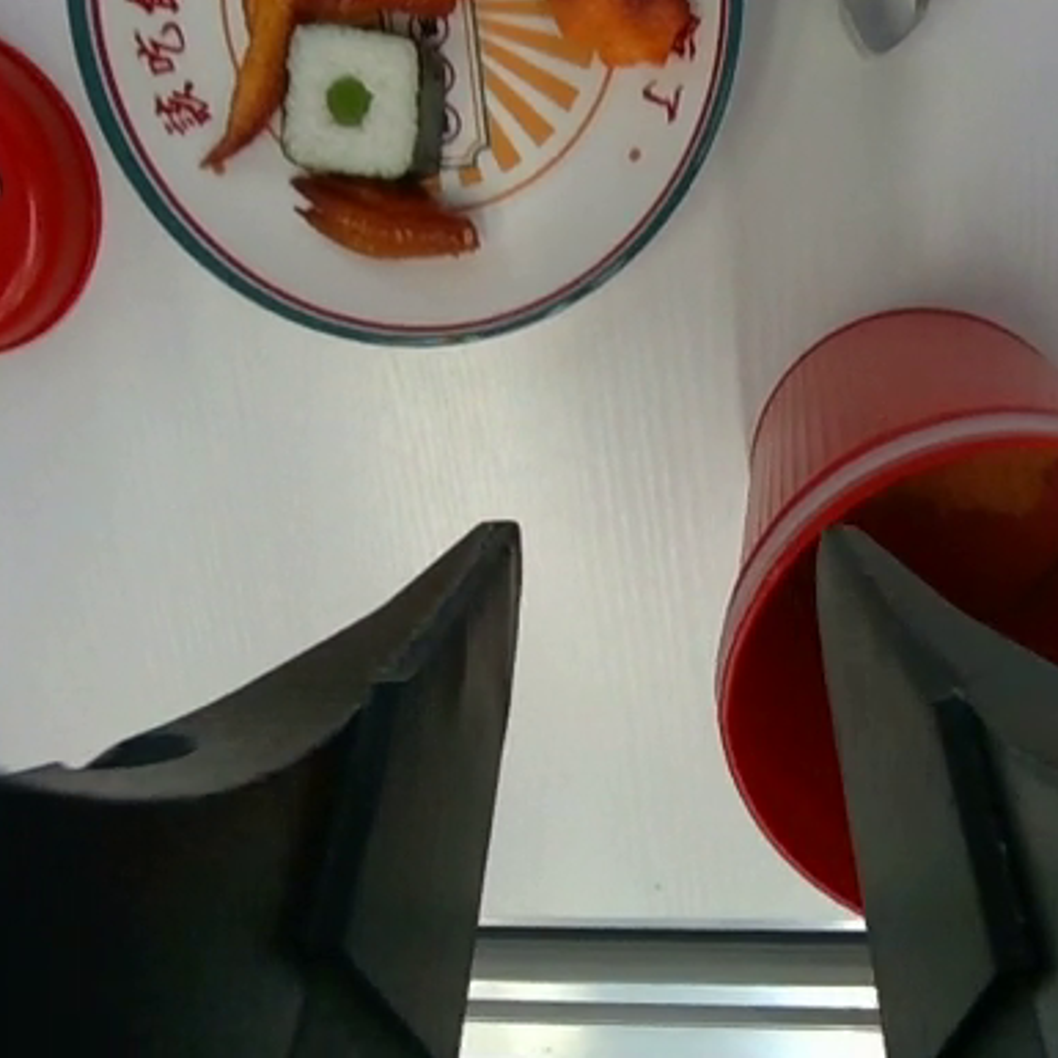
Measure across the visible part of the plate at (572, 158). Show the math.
Actual size ≈ 19.8 cm
Edge pixels: (75, 41), (737, 41)
Apparent size = 737 - 75 = 662 px
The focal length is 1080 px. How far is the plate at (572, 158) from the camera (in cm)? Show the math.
Distance = focal length × actual size / apparent size = 1080 × 19.8 / 662 = 32.3 cm
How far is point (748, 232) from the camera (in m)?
0.33
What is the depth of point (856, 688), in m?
0.12
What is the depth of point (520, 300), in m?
0.32
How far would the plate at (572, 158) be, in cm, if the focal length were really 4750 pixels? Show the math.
Distance = focal length × actual size / apparent size = 4750 × 19.8 / 662 = 142.1 cm
